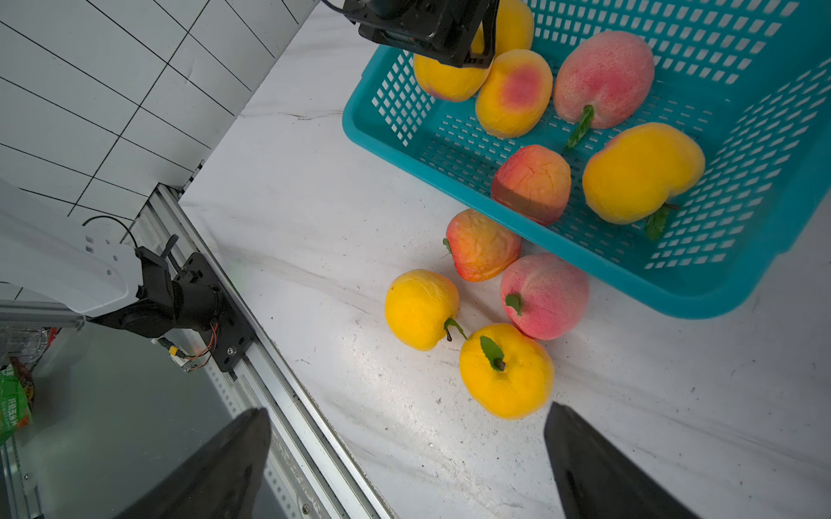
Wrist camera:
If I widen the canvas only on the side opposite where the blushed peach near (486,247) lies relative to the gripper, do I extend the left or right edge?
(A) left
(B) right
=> (A)
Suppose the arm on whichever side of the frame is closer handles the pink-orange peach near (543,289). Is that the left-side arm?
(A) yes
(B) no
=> (B)
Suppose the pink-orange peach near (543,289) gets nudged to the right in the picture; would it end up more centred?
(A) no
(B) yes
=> (A)
